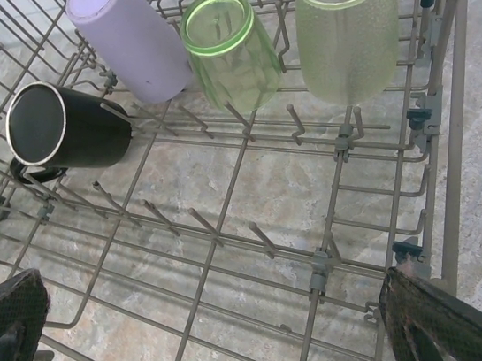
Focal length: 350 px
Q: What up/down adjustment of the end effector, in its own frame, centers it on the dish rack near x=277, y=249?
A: The gripper should go 117mm down.
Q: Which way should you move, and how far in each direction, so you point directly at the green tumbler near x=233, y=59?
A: Shift it 19mm to the right and 23mm up.
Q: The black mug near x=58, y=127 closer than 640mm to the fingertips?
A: yes
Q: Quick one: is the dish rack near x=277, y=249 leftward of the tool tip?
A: no
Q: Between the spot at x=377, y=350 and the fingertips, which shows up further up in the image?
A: In the image, the fingertips appear further up.
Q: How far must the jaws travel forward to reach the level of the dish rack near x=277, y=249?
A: Approximately 156mm.
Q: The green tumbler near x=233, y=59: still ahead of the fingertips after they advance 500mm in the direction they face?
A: no
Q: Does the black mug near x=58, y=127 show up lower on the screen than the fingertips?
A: No.
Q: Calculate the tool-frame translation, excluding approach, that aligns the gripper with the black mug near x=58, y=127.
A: It's 136mm to the left and 35mm down.
